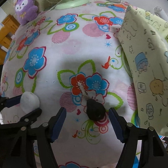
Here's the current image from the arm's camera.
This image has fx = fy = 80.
Query: how far between the key at pixel (91, 104) and the fabric bin at pixel (152, 72)
A: 5cm
B: 11cm
Result: B
Query: Estimate depth: the key at pixel (91, 104).
A: 24cm
B: 43cm
C: 13cm
Result: C
Query: How much farther from the camera is pixel (120, 104) than pixel (150, 119)?
A: 3cm
B: 6cm
C: 2cm
D: 1cm
Result: B
